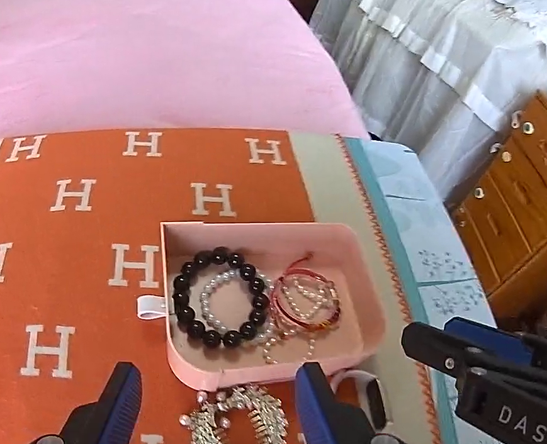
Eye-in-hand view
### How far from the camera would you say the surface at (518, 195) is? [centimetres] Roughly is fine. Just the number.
101

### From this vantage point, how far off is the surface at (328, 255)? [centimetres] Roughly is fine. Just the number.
39

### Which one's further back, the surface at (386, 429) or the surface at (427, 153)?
surface at (427, 153)

